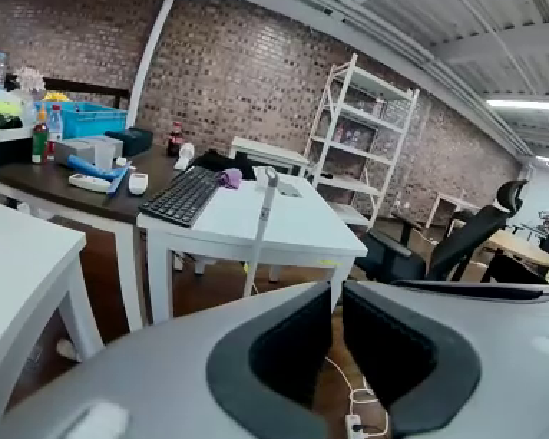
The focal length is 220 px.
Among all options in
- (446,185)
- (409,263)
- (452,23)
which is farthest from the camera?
(446,185)

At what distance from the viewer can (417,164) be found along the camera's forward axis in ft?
9.933

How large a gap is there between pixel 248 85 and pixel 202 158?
68.17 inches

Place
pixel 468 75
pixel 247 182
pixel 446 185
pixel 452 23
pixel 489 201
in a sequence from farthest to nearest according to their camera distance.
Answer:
1. pixel 489 201
2. pixel 446 185
3. pixel 468 75
4. pixel 452 23
5. pixel 247 182

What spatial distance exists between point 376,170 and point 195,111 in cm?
257.8

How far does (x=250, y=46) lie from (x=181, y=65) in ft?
2.645

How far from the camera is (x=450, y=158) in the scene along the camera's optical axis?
3100mm

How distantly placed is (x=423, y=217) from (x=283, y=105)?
130.66 inches

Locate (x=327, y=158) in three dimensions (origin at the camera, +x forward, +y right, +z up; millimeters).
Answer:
(2751, 693, 814)

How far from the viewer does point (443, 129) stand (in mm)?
2822

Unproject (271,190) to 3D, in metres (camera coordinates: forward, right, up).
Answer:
(0.473, -0.007, 0.063)

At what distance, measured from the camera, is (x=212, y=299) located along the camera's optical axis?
4.259ft

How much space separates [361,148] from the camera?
2.726 meters

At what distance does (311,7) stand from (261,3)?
625mm

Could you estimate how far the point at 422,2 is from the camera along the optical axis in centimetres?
126.8

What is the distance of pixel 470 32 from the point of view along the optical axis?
1.277 metres

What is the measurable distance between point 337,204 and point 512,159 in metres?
5.698

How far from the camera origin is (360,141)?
267.8cm

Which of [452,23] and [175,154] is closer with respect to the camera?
[175,154]

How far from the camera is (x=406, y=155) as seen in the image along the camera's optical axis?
2924mm

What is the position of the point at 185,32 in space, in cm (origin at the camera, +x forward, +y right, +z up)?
(187.8, -112.7, 197.9)

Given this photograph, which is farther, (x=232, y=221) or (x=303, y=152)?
(x=303, y=152)

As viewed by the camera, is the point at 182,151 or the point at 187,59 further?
the point at 187,59
